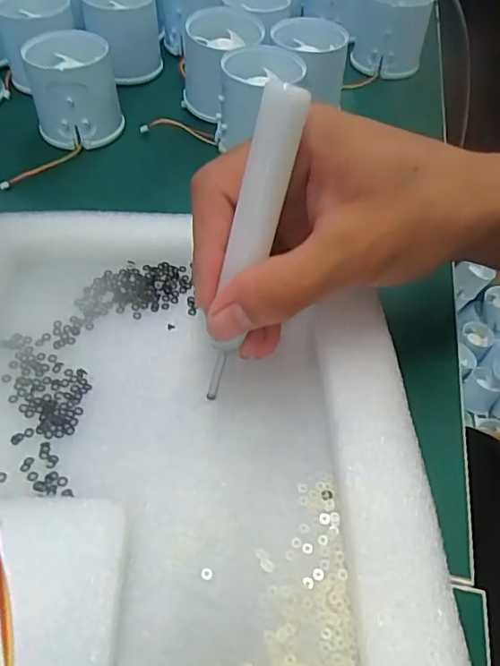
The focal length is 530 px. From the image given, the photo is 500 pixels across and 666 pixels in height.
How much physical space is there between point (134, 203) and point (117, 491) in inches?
8.90

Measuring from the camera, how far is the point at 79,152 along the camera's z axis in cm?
34.5

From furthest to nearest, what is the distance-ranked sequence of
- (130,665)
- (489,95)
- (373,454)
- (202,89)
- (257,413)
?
(489,95) > (202,89) > (257,413) > (373,454) > (130,665)

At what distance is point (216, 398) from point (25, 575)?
9.3 centimetres

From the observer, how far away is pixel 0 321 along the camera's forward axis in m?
0.23

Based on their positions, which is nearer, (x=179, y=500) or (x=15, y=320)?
(x=179, y=500)

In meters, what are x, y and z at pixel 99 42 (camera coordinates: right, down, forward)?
(-0.095, -0.183, 0.333)

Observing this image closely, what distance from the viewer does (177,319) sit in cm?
24.0

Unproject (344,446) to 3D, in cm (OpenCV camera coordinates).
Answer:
(3.3, 4.0, 18.6)

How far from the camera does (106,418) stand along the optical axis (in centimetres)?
20.8

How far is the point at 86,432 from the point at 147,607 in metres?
0.07

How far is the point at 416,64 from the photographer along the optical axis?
41.8 cm

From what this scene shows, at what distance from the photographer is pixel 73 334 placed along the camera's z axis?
23.2 cm

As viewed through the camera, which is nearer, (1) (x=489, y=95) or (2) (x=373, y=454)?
(2) (x=373, y=454)

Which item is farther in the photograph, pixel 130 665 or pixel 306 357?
pixel 306 357

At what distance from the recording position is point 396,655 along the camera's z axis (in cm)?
14.7

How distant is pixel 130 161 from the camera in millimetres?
354

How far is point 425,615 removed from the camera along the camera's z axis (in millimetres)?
152

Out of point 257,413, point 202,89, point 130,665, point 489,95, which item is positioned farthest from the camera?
point 489,95

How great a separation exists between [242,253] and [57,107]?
0.21 m

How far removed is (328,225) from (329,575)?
0.12 metres

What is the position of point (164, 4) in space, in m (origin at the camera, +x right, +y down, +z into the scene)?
(-0.065, -0.252, 0.404)

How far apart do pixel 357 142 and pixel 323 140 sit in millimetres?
12
